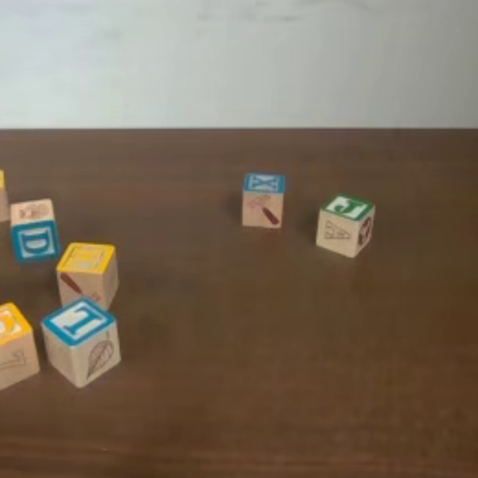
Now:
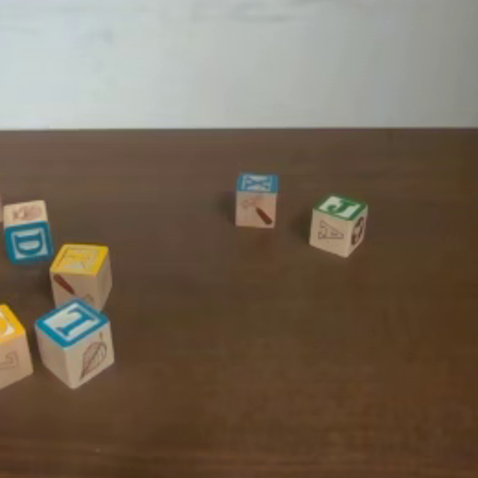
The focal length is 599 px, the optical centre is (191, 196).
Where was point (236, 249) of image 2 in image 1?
[242, 248]
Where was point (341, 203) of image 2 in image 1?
[348, 203]
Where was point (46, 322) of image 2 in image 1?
[53, 321]
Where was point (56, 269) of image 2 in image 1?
[62, 268]
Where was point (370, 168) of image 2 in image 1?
[377, 168]
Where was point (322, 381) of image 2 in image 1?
[329, 381]
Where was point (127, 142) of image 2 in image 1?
[134, 141]
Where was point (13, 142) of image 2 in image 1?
[20, 141]
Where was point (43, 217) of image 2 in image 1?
[50, 216]
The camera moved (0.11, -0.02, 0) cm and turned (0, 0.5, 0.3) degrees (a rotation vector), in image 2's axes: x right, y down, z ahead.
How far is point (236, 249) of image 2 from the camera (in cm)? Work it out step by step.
Match in image 1: (242, 248)
Lens distortion: small
Corrected for the turn = (242, 248) rotated by (0, -0.5, -0.3) degrees = (237, 248)
Disparity in x = 237 - 236 = 1 px, too small to triangulate
Depth ≈ 44.0 cm
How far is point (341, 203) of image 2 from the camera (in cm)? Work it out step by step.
Match in image 1: (348, 203)
Lens distortion: small
Corrected for the turn = (348, 203) rotated by (0, -0.5, -0.3) degrees = (342, 202)
Disparity in x = 342 - 341 = 1 px, too small to triangulate
Depth ≈ 43.3 cm
